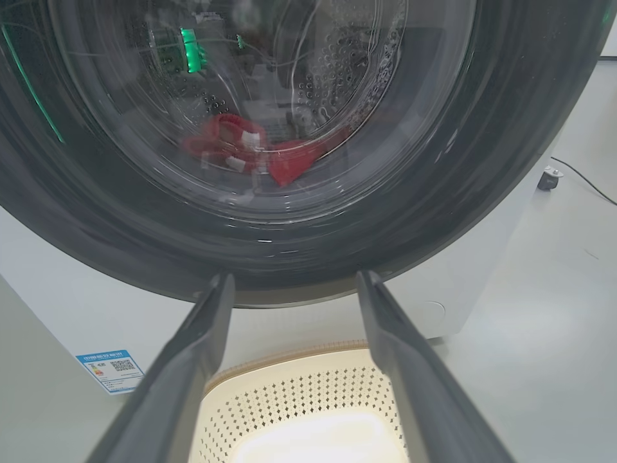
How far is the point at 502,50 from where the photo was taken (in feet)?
0.755

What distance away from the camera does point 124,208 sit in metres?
0.252

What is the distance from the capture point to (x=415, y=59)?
27.3 cm

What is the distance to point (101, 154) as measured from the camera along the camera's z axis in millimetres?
240

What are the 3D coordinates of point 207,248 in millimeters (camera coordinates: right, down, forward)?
(-92, 16, 283)

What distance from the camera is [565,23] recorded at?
8.07 inches

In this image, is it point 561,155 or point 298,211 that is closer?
point 298,211

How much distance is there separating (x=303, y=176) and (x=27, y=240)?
0.887ft

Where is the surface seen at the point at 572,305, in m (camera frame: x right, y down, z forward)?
(0.502, 0.140, 0.616)

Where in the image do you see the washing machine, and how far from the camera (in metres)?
(39,308), 0.318 metres

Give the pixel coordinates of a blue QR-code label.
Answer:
[111,371]

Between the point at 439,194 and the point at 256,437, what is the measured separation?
37.1cm

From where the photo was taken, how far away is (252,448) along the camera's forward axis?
0.400 metres

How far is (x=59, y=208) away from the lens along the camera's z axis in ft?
0.745

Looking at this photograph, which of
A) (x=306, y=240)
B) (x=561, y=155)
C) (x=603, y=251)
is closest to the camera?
(x=306, y=240)

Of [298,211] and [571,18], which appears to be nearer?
[571,18]

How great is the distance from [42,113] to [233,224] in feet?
0.547

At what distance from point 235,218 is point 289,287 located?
0.086 m

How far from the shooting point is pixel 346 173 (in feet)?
1.034
